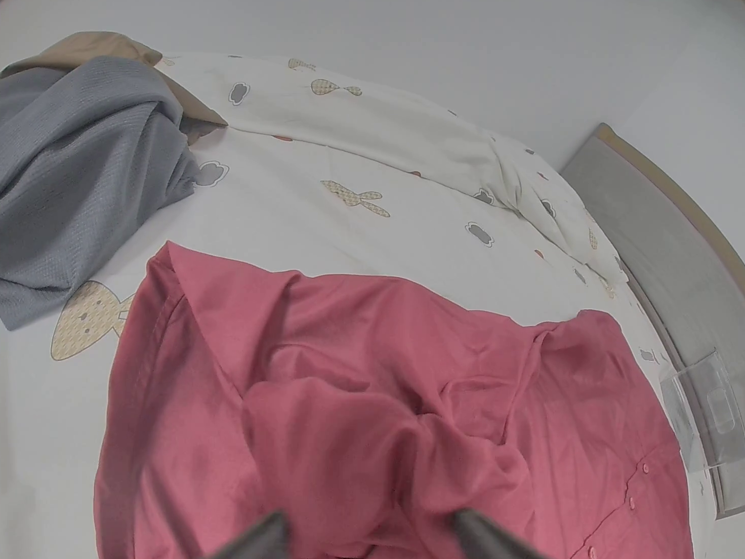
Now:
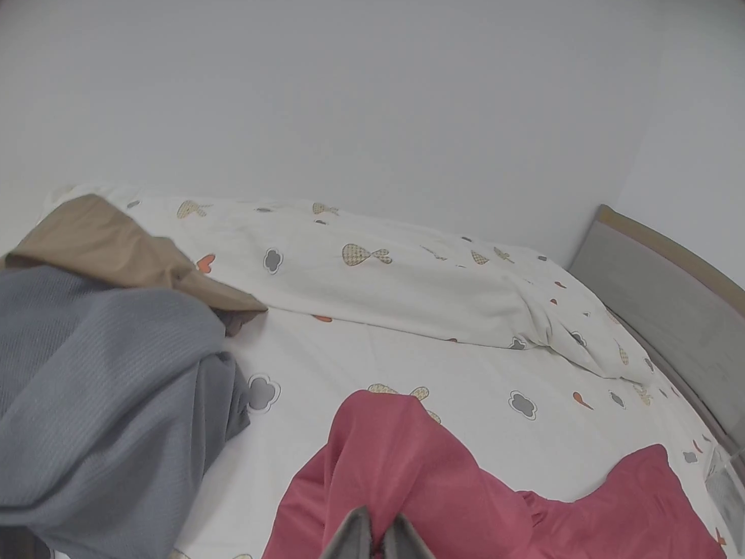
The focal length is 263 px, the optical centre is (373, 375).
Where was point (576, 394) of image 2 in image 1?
[538, 251]
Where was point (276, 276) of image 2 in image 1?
[240, 106]
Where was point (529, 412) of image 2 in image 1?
[485, 241]
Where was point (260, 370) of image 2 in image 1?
[212, 160]
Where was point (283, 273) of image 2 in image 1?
[247, 103]
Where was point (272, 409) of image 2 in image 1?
[217, 184]
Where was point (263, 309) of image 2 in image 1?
[223, 124]
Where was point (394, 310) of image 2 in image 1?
[358, 137]
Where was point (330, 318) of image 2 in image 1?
[290, 138]
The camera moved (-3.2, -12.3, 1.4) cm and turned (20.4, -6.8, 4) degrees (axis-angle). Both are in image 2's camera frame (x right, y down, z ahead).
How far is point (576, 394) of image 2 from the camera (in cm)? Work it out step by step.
In image 1: (538, 251)
Lens distortion: too large to triangulate
Depth ~ 37.6 cm
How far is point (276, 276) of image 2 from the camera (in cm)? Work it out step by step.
In image 1: (240, 106)
Lens distortion: too large to triangulate
Depth ~ 40.7 cm
